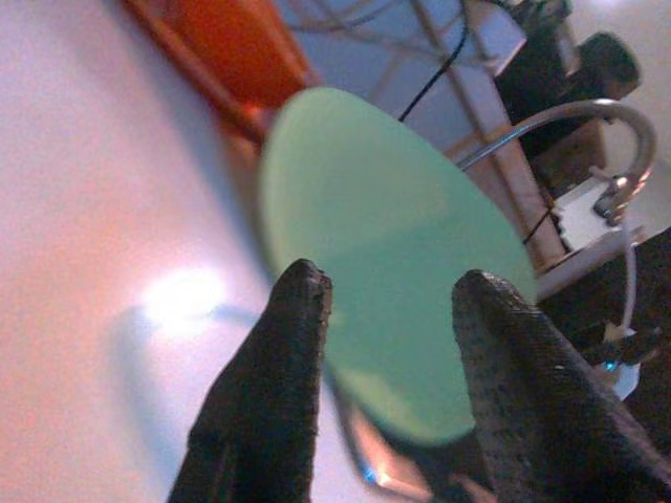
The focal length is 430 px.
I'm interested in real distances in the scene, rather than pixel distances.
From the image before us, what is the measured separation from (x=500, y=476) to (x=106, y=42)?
234mm

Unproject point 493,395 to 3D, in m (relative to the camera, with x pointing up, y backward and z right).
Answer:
(-0.025, -0.074, 0.026)

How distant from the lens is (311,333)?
0.07 m

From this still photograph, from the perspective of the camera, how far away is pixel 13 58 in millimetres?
143

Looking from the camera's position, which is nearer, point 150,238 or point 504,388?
point 504,388

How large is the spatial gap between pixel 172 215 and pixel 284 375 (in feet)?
0.42

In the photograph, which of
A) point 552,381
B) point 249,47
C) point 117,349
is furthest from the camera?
point 249,47

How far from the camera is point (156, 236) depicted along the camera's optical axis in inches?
6.30

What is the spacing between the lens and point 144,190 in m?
0.17

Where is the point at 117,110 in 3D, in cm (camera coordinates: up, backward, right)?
(6.1, -17.9, -9.6)

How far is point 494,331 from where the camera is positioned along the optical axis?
7.7 cm

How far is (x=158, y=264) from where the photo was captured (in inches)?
6.00

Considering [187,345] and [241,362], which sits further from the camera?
[187,345]

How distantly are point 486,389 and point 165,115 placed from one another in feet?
0.65

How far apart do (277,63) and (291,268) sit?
0.21 metres

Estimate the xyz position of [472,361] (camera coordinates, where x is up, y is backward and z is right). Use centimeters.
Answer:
(-2.2, -8.5, 2.6)

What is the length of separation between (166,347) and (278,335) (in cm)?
7.9

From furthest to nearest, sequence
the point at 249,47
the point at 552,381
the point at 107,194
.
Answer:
the point at 249,47 → the point at 107,194 → the point at 552,381

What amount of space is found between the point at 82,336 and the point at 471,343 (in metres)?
0.10

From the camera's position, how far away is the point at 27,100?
5.49 inches

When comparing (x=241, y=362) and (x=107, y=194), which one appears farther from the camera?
(x=107, y=194)

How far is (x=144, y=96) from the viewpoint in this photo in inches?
7.96

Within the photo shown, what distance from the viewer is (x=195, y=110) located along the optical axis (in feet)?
0.80
